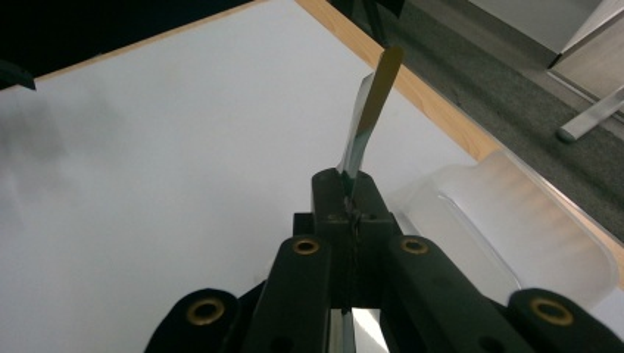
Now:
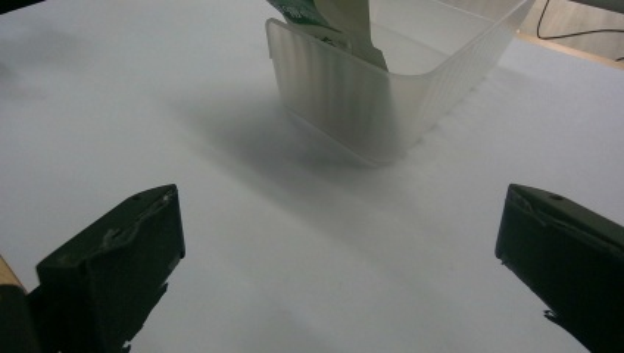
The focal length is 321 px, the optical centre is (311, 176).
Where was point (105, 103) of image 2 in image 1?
[121, 228]
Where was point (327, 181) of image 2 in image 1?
out of view
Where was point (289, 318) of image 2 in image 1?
out of view
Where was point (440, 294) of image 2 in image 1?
out of view
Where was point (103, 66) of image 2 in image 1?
[133, 173]
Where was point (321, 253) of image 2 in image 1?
out of view
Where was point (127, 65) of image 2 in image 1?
[154, 177]
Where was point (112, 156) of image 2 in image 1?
[109, 306]
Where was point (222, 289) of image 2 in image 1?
out of view
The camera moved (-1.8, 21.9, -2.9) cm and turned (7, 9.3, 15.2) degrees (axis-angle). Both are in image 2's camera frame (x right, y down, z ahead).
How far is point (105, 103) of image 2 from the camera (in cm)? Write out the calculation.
Match in image 1: (121, 228)
Lens distortion: small
Without the rotation = (121, 228) rotated by (-7, -9.3, -15.2) degrees = (63, 342)
Parallax in y = 342 - 103 = 239 px
Pixels from centre = 342 - 176 = 166 px
Depth = (focal length × move down - pixels from centre × move ahead) / parallax = (321 × 21.9 - 166 × (-2.9)) / 239 = (7029.9 - (-481.4)) / 239 = 7511.3 / 239 = 31.4 cm
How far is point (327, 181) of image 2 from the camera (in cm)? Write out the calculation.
Match in image 1: out of view, so can't triangulate
Depth ≈ 25.5 cm
